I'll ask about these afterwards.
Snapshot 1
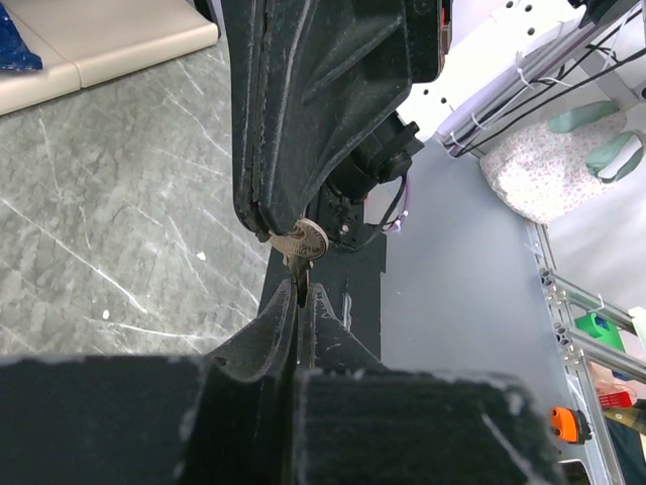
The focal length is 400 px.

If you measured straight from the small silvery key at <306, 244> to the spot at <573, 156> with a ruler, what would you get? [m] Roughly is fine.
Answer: Approx. 0.82 meters
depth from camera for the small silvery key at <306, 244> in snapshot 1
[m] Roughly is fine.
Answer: Approx. 0.12 meters
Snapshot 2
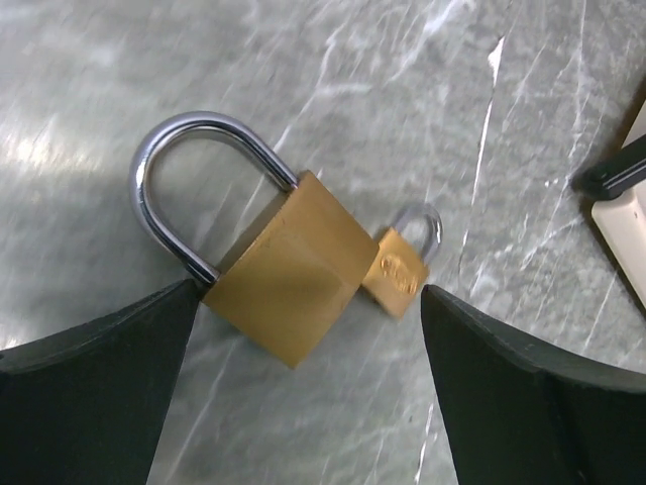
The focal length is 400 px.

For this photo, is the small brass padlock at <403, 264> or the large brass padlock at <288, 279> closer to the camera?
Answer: The large brass padlock
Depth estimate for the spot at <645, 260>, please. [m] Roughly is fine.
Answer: Approx. 0.29 meters
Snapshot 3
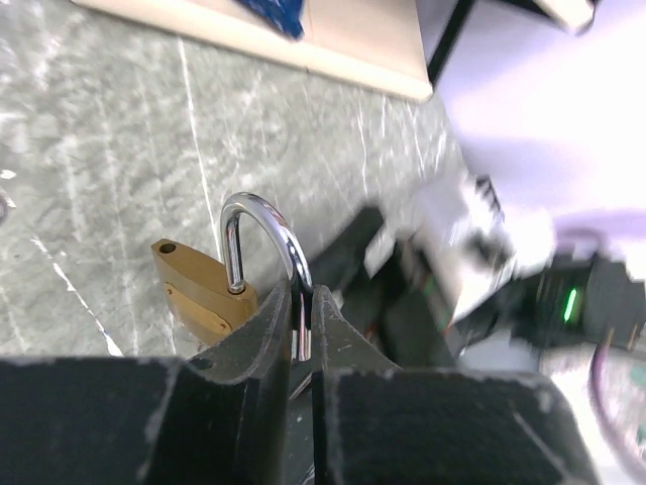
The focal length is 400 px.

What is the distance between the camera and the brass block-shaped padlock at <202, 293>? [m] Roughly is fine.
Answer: Approx. 0.20 meters
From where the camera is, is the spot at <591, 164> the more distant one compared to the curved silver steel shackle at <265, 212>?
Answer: Yep
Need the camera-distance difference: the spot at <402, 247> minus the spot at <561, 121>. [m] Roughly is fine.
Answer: Approx. -0.35 meters
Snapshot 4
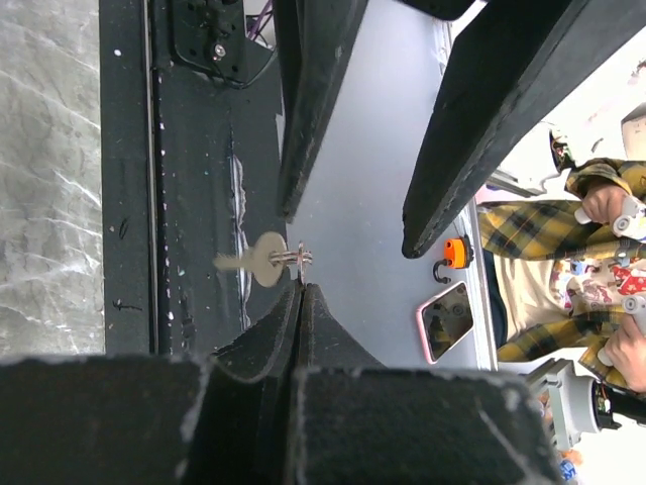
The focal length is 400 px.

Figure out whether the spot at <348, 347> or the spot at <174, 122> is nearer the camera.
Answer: The spot at <348, 347>
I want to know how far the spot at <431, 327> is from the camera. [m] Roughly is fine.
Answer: Approx. 0.52 meters
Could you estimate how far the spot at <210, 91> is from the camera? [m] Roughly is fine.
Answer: Approx. 0.33 meters
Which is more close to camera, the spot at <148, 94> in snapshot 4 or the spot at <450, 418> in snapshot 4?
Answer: The spot at <450, 418> in snapshot 4
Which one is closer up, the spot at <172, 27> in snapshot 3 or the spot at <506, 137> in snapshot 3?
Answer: The spot at <172, 27> in snapshot 3
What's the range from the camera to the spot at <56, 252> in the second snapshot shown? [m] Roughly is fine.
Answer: Approx. 0.13 meters
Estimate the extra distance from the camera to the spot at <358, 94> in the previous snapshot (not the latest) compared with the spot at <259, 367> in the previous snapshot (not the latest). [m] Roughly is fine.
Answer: Approx. 0.44 meters
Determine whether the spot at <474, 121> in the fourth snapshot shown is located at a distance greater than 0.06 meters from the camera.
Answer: Yep
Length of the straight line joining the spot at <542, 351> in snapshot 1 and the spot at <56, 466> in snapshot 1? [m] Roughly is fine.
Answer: Approx. 0.74 meters
